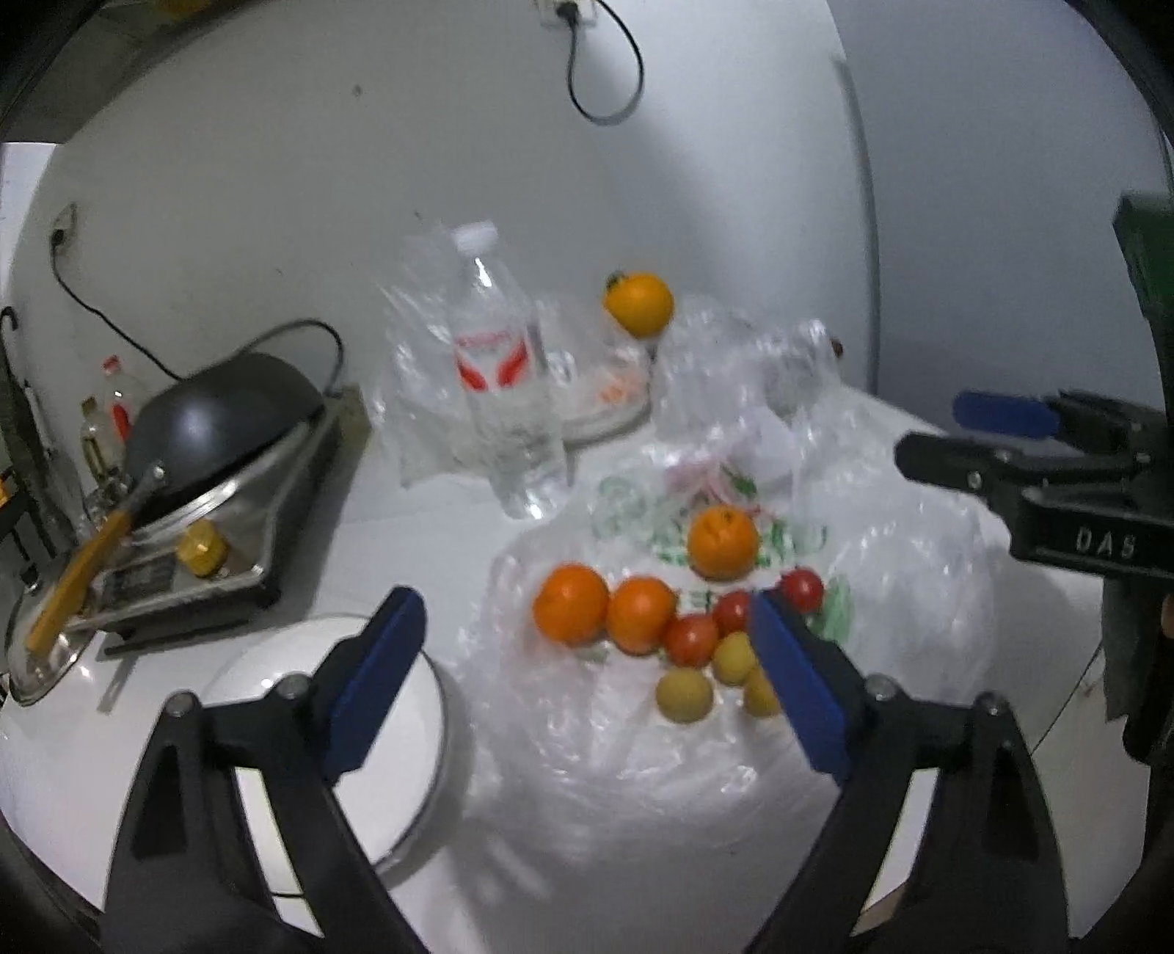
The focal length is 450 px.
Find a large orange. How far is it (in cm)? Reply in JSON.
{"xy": [572, 601], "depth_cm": 22.2}
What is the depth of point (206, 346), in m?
0.509
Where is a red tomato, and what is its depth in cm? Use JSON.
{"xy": [690, 641], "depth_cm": 20.4}
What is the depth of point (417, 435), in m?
0.429
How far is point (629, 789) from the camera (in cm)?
15.2
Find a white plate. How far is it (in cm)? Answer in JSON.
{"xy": [385, 796], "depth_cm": 15.6}
